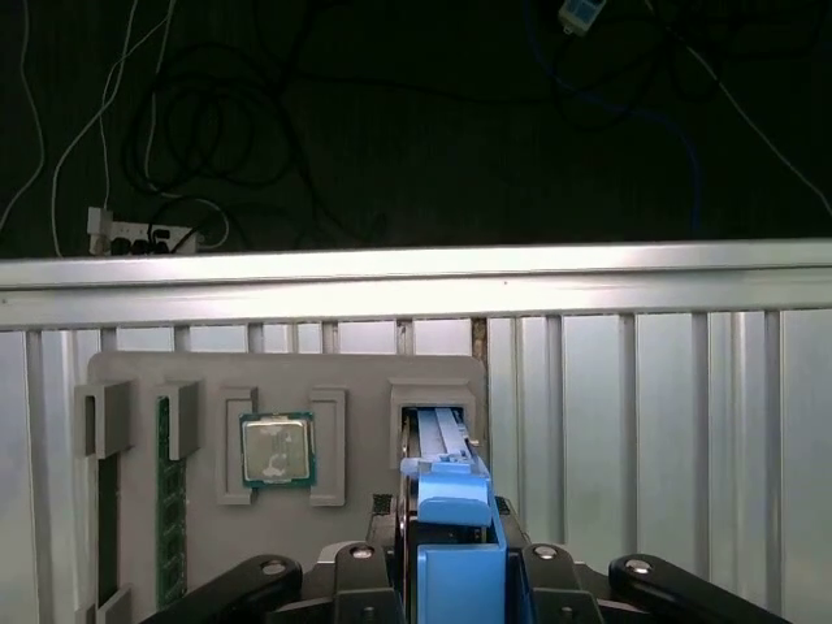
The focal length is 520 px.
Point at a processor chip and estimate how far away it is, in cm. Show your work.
Pixel: (278, 449)
Edges: (276, 415), (279, 485)
Span in pixels = sqrt((279 - 276)^2 + (485 - 415)^2) = 70 px
Real span ≈ 3.6 cm
Distance from the camera = focal length * real span / span in pixels = 520 * 3.6 / 70 = 26.7 cm
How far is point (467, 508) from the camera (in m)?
0.128
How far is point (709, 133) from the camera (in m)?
1.109
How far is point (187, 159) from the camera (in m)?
1.094
